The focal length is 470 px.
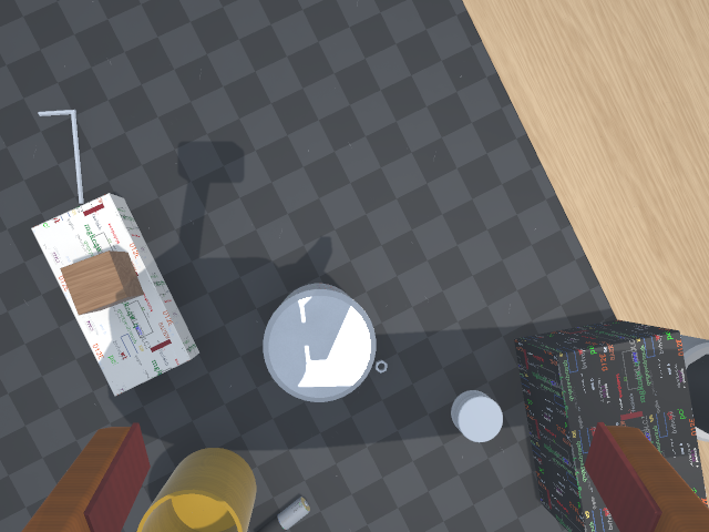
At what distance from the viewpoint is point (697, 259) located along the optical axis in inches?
56.09

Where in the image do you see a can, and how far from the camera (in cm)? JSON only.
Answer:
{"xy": [319, 344], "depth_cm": 30.5}

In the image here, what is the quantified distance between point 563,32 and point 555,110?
22.8 centimetres

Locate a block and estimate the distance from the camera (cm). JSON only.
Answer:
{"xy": [102, 282], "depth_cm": 33.4}

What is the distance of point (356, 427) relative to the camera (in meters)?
0.417

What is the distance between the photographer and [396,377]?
1.379 ft

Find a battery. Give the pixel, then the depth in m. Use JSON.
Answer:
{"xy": [287, 517], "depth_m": 0.398}

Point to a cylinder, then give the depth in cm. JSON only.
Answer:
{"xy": [476, 416], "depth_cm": 40.5}

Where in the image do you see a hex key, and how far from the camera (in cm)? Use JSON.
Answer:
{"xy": [75, 145], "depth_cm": 39.3}

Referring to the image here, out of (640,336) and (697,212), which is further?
(697,212)

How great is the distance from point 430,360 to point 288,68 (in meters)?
0.286

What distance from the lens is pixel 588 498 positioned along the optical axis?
0.357m

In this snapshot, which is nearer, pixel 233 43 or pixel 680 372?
pixel 680 372

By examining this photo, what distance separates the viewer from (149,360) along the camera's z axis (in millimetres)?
371

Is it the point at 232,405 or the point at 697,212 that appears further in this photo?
the point at 697,212

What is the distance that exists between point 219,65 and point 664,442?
1.536ft

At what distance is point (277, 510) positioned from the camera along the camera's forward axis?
41.1 cm

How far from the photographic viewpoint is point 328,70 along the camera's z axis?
41.5cm

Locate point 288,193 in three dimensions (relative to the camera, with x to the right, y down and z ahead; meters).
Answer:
(-0.058, -0.063, 0.412)

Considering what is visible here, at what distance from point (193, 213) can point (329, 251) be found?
0.122 m

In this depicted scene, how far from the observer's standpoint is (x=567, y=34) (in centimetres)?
138.9

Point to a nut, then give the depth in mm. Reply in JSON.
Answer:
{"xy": [383, 369], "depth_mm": 414}

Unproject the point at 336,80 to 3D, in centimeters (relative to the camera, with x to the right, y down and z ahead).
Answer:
(-1.7, -16.3, 41.5)
